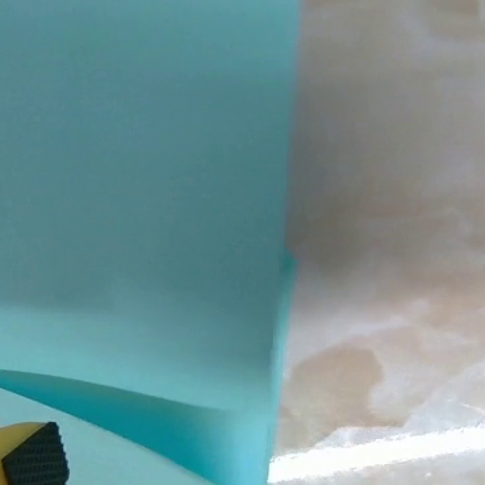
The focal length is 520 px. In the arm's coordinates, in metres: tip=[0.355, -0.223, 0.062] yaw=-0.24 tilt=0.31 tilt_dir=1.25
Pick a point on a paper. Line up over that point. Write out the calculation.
Paper: at (105, 121)
Where the gripper would land: (276, 364)
Gap right in the picture: about -0.044 m
Gap up in the picture: about 0.064 m
Picture right, in the arm's axes = (cos(yaw), sin(yaw)) = (cos(-0.24), sin(-0.24)) = (0.971, -0.238)
Picture up, in the arm's axes = (-sin(yaw), cos(yaw)) = (0.238, 0.971)
Move = gap right * picture right + gap up * picture up = -0.044 * (0.971, -0.238) + 0.064 * (0.238, 0.971) = (-0.027, 0.073) m
Goal = tip + move = (0.355, -0.223) + (-0.027, 0.073) = (0.328, -0.150) m
Distance to move = sqrt((-0.027)^2 + 0.073^2) = 0.078 m
Lined up before moving (within 0.02 m)? 0.078 >= 0.02, so no
